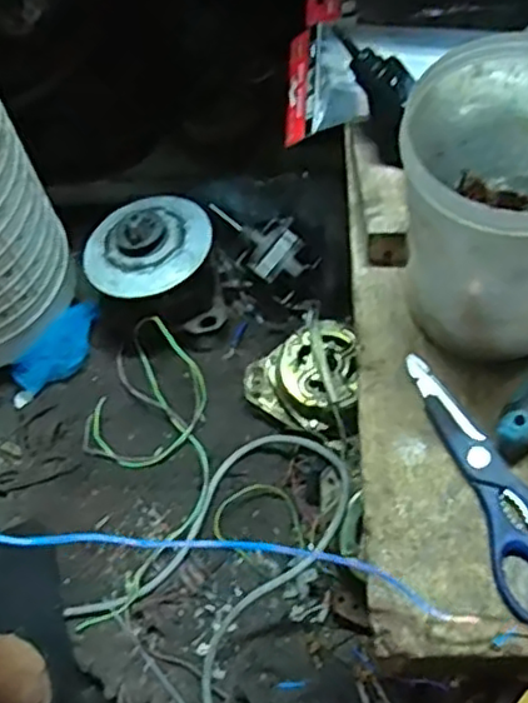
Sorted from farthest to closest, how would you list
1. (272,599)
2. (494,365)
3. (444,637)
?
(272,599) > (494,365) > (444,637)

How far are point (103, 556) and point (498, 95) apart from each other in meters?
0.615

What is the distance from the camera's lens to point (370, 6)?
2.233ft

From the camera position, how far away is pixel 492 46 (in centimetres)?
44.9

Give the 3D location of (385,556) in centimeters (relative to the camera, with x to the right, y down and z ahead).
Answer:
(8.1, 13.6, 48.5)

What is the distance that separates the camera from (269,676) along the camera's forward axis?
69.7 centimetres

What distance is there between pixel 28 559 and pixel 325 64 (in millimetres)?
598

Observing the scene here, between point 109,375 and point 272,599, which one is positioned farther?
point 109,375

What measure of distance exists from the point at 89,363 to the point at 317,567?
0.380 metres

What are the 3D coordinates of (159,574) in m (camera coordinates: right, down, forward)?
(-0.111, 0.239, 0.792)

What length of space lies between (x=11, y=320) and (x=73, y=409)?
129 mm

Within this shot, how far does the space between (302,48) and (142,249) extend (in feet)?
0.968

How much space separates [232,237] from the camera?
91.0cm

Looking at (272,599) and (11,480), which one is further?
(11,480)

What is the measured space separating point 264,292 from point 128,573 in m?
0.368

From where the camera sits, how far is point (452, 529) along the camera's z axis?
48.8cm

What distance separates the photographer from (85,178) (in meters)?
1.005

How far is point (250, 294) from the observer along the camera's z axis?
954mm

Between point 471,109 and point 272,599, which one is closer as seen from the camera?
point 471,109

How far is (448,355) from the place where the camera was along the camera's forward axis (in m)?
0.549

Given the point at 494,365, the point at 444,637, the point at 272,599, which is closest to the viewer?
the point at 444,637

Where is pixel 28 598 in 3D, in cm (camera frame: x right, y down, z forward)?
(-25.2, 26.6, 80.2)

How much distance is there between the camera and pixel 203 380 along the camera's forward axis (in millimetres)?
874
